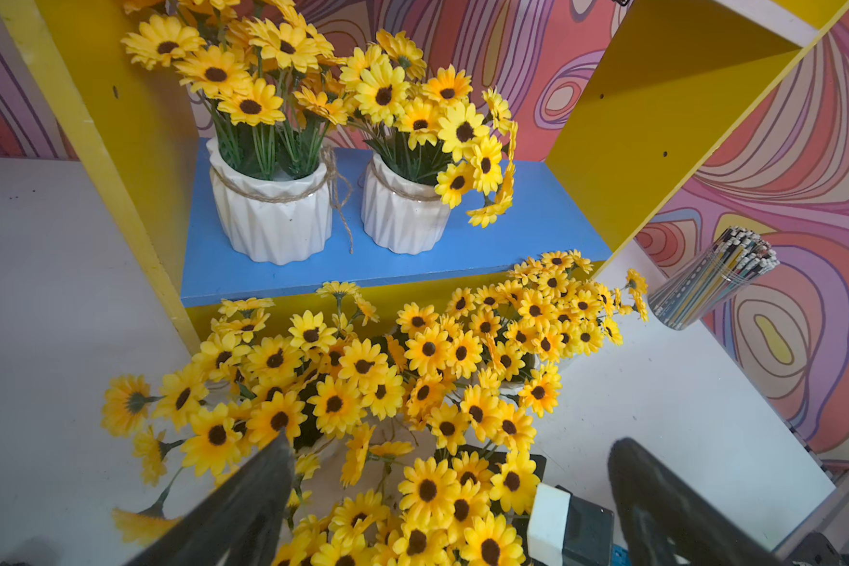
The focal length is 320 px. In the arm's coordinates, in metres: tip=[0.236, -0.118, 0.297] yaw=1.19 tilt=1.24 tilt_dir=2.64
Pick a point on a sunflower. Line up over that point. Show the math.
Sunflower: pixel (163, 43)
Where the gripper would land: (368, 532)
Offset right in the picture ≈ -0.171 m
Offset up in the picture ≈ 0.187 m
Picture right, in the arm's axes = (cos(yaw), sin(yaw)) = (cos(1.19), sin(1.19)) = (0.372, 0.928)
Picture up, in the arm's axes = (-sin(yaw), cos(yaw)) = (-0.928, 0.372)
Move = offset right × picture right + offset up × picture up = -0.171 × (0.372, 0.928) + 0.187 × (-0.928, 0.372) = (-0.237, -0.089) m
Goal = tip + move = (0.236, -0.118) + (-0.237, -0.089) = (-0.001, -0.207) m
Length of the move = √((-0.237)² + (-0.089)²) = 0.253 m
Lined up before moving (within 0.02 m)? 0.253 ≥ 0.02, so no
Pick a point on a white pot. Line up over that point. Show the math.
White pot: pixel (278, 233)
Where the gripper would land: (368, 532)
Offset right in the picture ≈ -0.108 m
Offset up in the picture ≈ 0.169 m
Picture right, in the arm's axes = (cos(yaw), sin(yaw)) = (cos(1.19), sin(1.19)) = (0.372, 0.928)
Picture up, in the arm's axes = (-sin(yaw), cos(yaw)) = (-0.928, 0.372)
Move = offset right × picture right + offset up × picture up = -0.108 × (0.372, 0.928) + 0.169 × (-0.928, 0.372) = (-0.197, -0.037) m
Goal = tip + move = (0.236, -0.118) + (-0.197, -0.037) = (0.039, -0.155) m
Length of the move = √((-0.197)² + (-0.037)²) = 0.200 m
Lined up before moving (within 0.02 m)? 0.200 ≥ 0.02, so no
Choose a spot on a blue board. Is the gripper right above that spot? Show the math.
Blue board: pixel (545, 223)
Where the gripper would land: (368, 532)
Offset right in the picture ≈ 0.186 m
Offset up in the picture ≈ 0.327 m
Picture right, in the arm's axes = (cos(yaw), sin(yaw)) = (cos(1.19), sin(1.19)) = (0.372, 0.928)
Picture up, in the arm's axes = (-sin(yaw), cos(yaw)) = (-0.928, 0.372)
Move = offset right × picture right + offset up × picture up = 0.186 × (0.372, 0.928) + 0.327 × (-0.928, 0.372) = (-0.234, 0.294) m
Goal = tip + move = (0.236, -0.118) + (-0.234, 0.294) = (0.002, 0.176) m
Length of the move = √((-0.234)² + 0.294²) = 0.376 m
Lined up (within 0.02 m)? 0.376 ≥ 0.02, so no
